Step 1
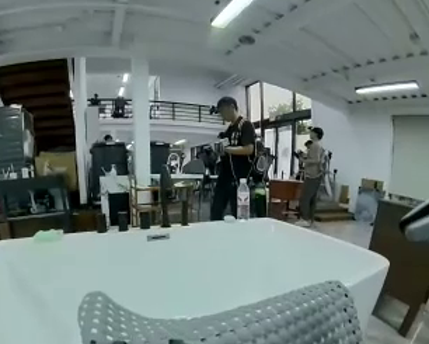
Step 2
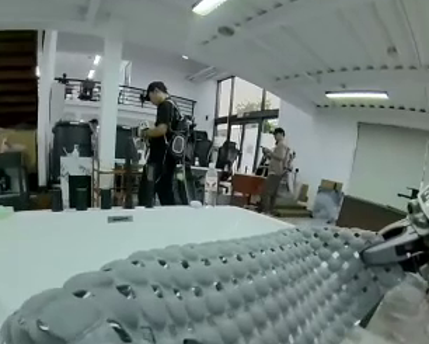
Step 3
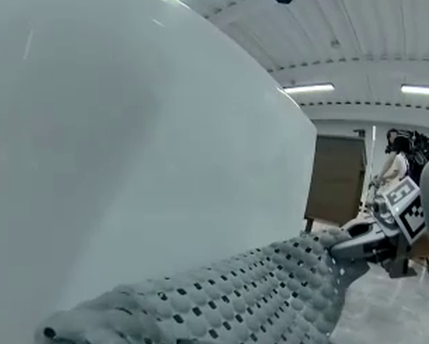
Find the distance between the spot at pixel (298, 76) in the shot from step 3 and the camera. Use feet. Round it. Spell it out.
Fourteen feet.

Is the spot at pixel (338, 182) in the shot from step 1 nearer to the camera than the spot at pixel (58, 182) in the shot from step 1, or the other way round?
The spot at pixel (58, 182) in the shot from step 1.

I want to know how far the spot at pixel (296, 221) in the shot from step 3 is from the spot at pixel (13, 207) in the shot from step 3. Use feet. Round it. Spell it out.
Three feet.

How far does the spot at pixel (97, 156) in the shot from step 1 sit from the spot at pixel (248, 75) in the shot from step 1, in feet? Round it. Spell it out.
Ten feet.

